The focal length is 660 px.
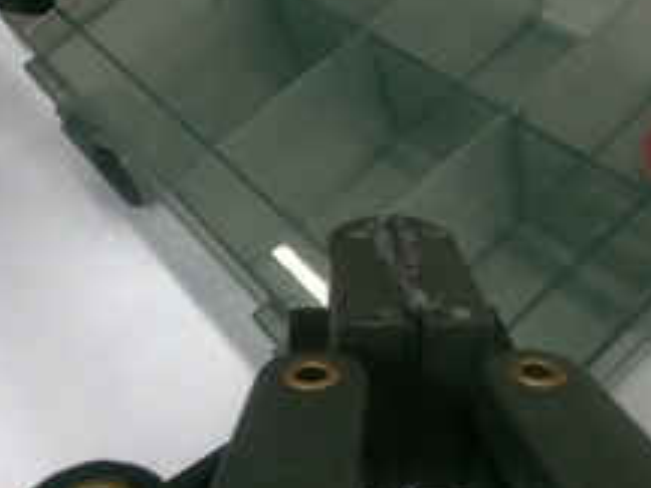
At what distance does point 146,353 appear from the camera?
0.185m

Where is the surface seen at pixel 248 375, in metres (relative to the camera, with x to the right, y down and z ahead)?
(-0.020, 0.035, 0.172)

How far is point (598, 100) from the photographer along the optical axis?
0.539 feet

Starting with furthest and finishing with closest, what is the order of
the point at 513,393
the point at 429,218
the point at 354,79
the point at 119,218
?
1. the point at 119,218
2. the point at 354,79
3. the point at 429,218
4. the point at 513,393

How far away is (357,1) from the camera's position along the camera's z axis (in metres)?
0.226

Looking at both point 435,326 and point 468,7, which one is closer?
point 435,326

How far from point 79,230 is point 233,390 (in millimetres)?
88

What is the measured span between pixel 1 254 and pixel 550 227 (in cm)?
17.8

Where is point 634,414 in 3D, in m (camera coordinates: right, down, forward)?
(0.068, 0.037, 0.140)

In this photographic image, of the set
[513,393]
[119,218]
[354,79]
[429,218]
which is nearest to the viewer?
[513,393]

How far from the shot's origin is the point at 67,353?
194mm

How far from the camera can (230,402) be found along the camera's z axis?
0.169 meters

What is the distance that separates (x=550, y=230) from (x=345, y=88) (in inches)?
2.53

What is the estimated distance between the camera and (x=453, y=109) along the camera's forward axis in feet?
0.528

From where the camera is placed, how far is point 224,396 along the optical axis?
0.171m

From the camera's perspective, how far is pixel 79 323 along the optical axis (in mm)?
199

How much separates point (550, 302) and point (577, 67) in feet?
0.181

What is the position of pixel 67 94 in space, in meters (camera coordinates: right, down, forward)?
(-0.076, -0.044, 0.198)

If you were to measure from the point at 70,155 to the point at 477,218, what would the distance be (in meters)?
0.159

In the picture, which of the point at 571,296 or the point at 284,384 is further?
the point at 571,296

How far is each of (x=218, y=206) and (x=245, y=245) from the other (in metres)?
0.027

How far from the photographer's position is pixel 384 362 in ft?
0.257

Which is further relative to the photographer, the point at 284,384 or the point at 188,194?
the point at 188,194
